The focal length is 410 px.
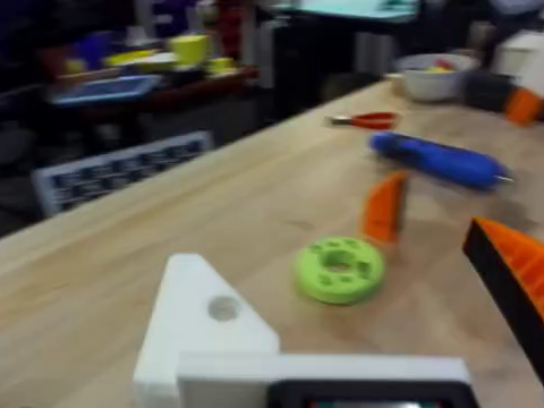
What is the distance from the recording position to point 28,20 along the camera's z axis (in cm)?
275.1

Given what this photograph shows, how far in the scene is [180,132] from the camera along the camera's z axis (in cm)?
339.1

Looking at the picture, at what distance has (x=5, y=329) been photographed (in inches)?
16.62

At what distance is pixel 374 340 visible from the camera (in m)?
0.36

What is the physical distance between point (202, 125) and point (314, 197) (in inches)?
119.34

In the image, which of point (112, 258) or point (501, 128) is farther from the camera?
point (501, 128)

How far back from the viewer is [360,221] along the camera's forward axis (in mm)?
522

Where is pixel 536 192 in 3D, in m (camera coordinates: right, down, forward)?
(0.349, -0.016, 0.541)

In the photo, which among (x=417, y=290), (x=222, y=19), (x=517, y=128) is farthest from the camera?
(x=222, y=19)

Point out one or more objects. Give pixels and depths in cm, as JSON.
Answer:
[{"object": "white bowl", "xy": [432, 74], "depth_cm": 80.6}]

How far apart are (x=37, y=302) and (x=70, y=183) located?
1.23 m

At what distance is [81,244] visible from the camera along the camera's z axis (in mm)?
541

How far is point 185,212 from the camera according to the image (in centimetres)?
58.2

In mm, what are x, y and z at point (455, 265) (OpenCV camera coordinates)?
(195, 66, 437)

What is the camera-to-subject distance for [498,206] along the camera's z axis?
0.52 meters

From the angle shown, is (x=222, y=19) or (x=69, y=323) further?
(x=222, y=19)

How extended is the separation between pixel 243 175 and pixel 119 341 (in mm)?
339

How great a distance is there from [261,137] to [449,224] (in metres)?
0.41
